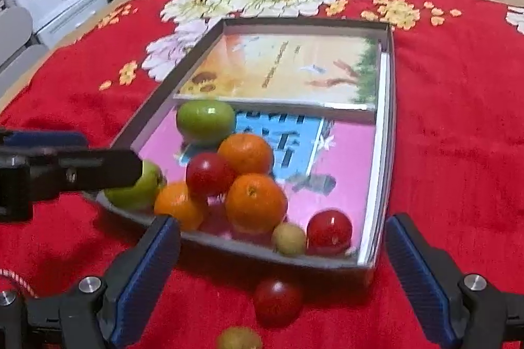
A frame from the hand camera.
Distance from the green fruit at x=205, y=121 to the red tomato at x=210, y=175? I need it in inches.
3 inches.
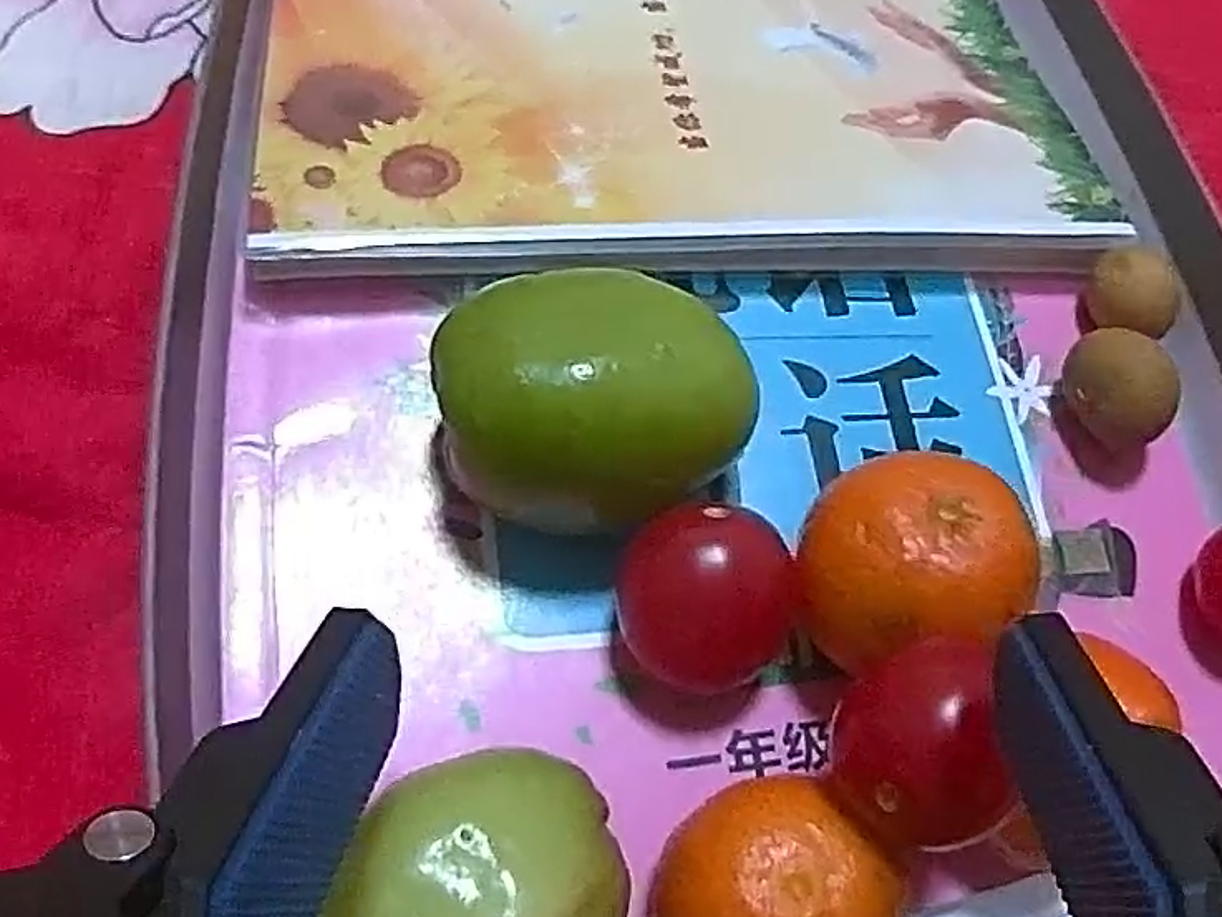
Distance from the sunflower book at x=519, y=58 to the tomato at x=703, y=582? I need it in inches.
5 inches.
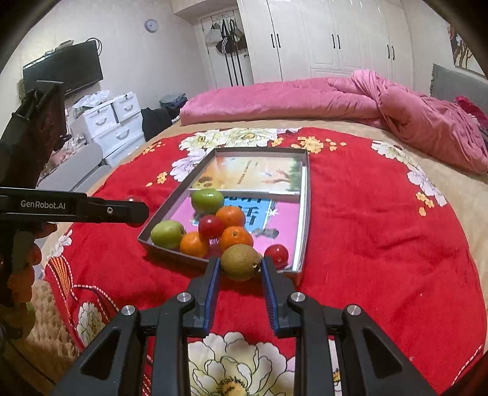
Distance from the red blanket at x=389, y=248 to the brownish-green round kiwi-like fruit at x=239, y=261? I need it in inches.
9 inches.
